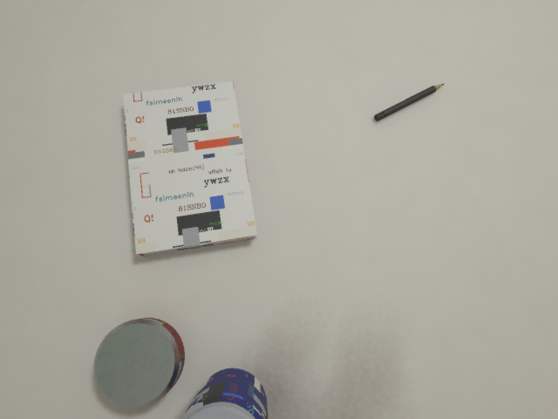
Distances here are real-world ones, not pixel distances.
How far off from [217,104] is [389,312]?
0.323m

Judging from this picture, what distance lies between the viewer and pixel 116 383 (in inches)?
13.96

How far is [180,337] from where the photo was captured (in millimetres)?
394

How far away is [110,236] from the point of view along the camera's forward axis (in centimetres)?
42.3

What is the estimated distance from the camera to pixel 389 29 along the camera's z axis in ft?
1.676

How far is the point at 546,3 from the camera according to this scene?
53.6cm

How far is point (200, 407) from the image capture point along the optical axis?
276mm

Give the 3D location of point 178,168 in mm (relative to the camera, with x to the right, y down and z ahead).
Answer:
(-118, -47, 421)

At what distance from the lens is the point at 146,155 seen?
423 mm

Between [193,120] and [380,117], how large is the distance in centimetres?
23.7

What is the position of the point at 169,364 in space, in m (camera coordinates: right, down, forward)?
(-0.110, 0.155, 0.361)

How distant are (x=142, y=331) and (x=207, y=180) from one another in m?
0.176

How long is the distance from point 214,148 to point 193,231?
0.102 m

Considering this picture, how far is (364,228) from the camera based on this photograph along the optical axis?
17.35 inches

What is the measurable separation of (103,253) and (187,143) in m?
0.161

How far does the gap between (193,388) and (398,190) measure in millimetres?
332

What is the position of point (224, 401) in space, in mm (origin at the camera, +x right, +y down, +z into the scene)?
(-42, 148, 278)

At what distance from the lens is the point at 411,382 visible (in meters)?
0.402
